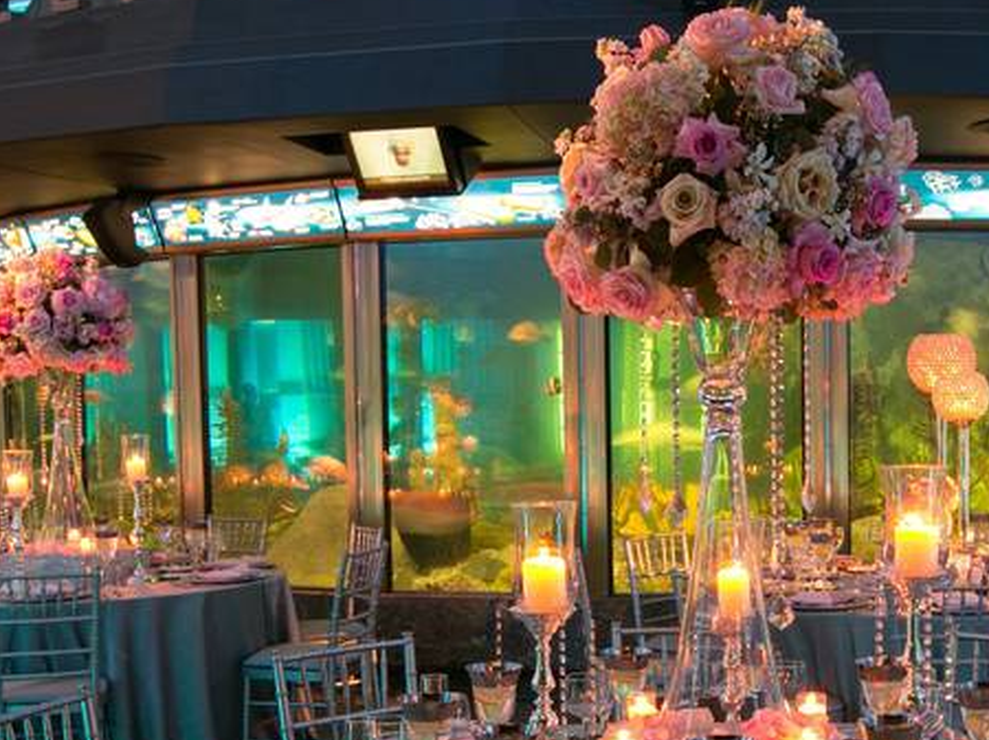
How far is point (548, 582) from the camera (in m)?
2.922
